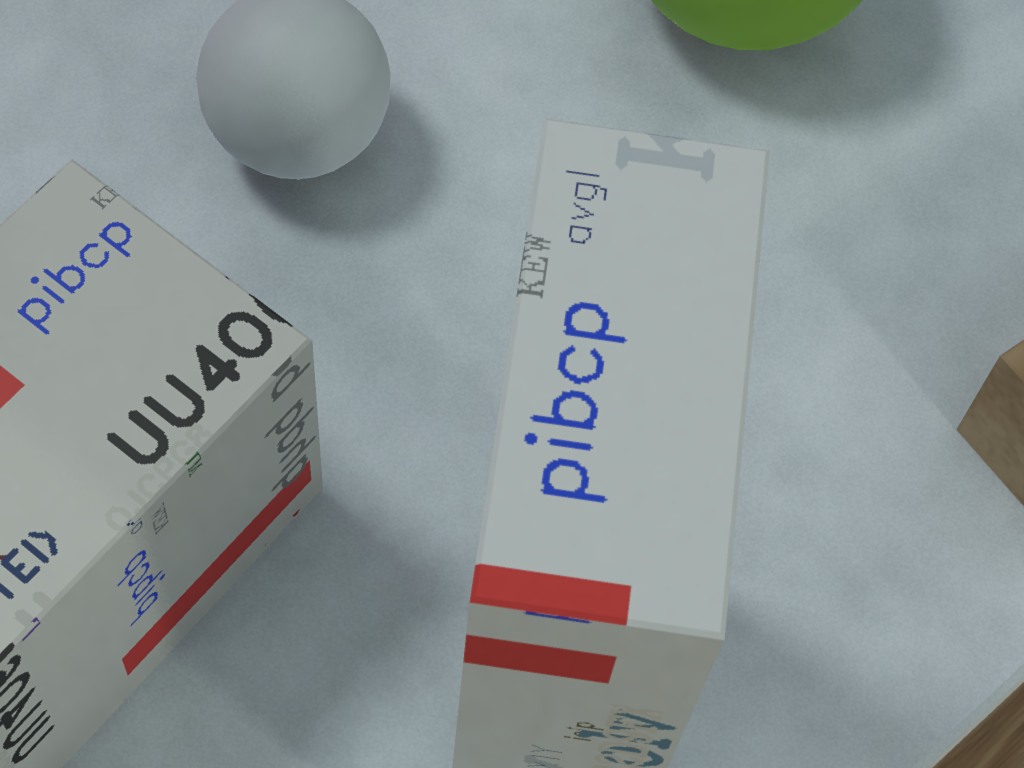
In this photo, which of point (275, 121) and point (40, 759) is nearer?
point (40, 759)

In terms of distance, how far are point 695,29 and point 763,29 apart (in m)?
0.02

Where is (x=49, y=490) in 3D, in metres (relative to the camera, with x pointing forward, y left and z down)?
(0.397, 0.090, 0.021)

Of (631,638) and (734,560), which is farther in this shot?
(734,560)

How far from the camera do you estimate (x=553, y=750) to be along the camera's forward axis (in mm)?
349

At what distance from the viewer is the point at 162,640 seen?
453mm

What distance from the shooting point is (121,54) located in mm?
536

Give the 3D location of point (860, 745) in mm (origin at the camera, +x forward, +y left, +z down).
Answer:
(463, -79, 82)

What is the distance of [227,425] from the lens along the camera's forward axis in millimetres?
406

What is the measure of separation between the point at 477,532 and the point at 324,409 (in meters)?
0.05

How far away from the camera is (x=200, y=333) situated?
0.41 m

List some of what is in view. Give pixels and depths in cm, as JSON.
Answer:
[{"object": "ball", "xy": [293, 84], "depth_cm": 48.2}]

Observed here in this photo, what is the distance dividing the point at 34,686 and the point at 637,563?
0.16 meters

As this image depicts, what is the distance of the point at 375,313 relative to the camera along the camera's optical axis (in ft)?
1.66

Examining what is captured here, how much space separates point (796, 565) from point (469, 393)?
3.50 inches

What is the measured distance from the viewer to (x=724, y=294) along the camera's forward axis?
315 mm

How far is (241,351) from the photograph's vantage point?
1.353ft
